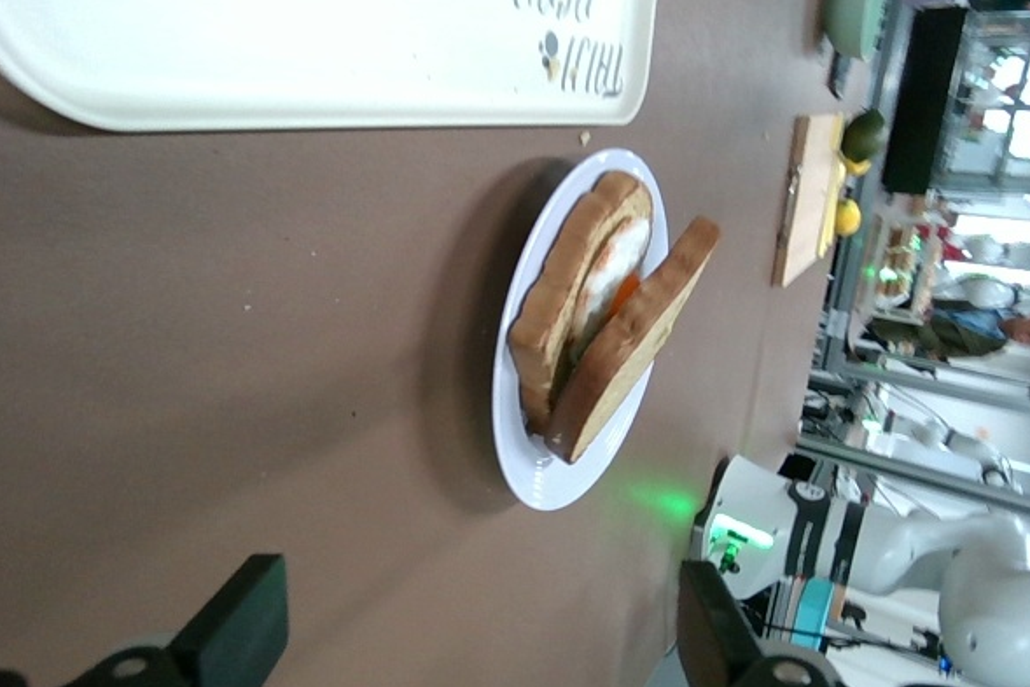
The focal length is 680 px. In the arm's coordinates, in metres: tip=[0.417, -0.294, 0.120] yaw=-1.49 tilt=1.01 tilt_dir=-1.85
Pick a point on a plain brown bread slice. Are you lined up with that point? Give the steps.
Plain brown bread slice: at (619, 353)
Where the gripper would land, going straight down: (186, 450)
Offset right in the image ≈ 0.179 m
Offset up in the image ≈ -0.015 m (measured in the arm's xy plane; from this camera angle, the point appears above the landing spot)
Image right, in the arm's axes = (cos(yaw), sin(yaw)) = (cos(-1.49), sin(-1.49)) = (0.081, -0.997)
Image up, in the arm's axes = (-sin(yaw), cos(yaw)) = (0.997, 0.081)
Move = offset right · image right + offset up · image up = 0.179 · (0.081, -0.997) + (-0.015) · (0.997, 0.081) = (0.000, -0.180) m
Target = tip + move = (0.417, -0.294) + (0.000, -0.180) = (0.417, -0.474) m
Distance to move = √(0.000² + (-0.180)²) = 0.180 m
Lined up (within 0.02 m)? 0.180 ≥ 0.02, so no
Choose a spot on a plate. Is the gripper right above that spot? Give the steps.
Plate: at (546, 481)
Where the gripper would land, going straight down: (186, 450)
Offset right in the image ≈ 0.189 m
Offset up in the image ≈ -0.112 m
Image right, in the arm's axes = (cos(yaw), sin(yaw)) = (cos(-1.49), sin(-1.49)) = (0.081, -0.997)
Image up, in the arm's axes = (-sin(yaw), cos(yaw)) = (0.997, 0.081)
Move = offset right · image right + offset up · image up = 0.189 · (0.081, -0.997) + (-0.112) · (0.997, 0.081) = (-0.096, -0.198) m
Target = tip + move = (0.417, -0.294) + (-0.096, -0.198) = (0.321, -0.492) m
Distance to move = √((-0.096)² + (-0.198)²) = 0.220 m
Lined up (within 0.02 m)? 0.220 ≥ 0.02, so no
